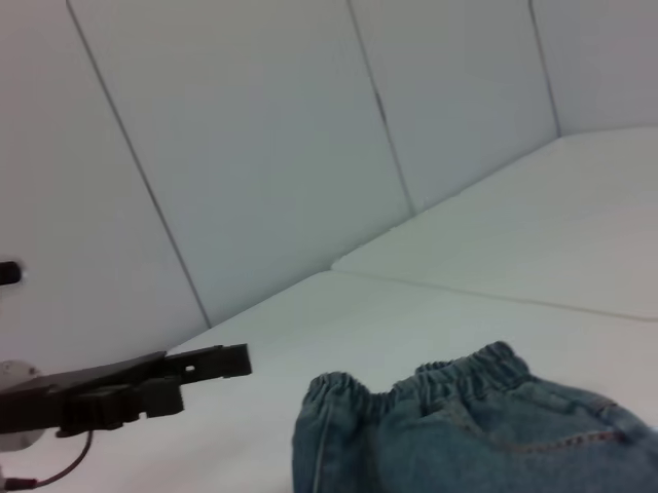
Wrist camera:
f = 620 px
Which sits further from the lens, the shorts at (473, 432) or the surface at (638, 62)? Tell me briefly.
Farther: the surface at (638, 62)
Which has more distance from the camera: the surface at (565, 167) or the surface at (36, 43)? Tell me briefly.
The surface at (565, 167) is further.
Of the surface at (576, 72) and the surface at (104, 190), which sits deeper in the scene? Tell me briefly.
The farther one is the surface at (576, 72).
I'm wondering how far the surface at (25, 126) is from the shorts at (473, 432). Tell me briefly.
I'd say 0.619 metres.
Measure the surface at (638, 62) to the surface at (576, 72), straight line. Tell me briefly.
0.116 metres
Depth of the surface at (631, 173) from the viewer? Tell me briefly.
It's roughly 0.870 metres from the lens.
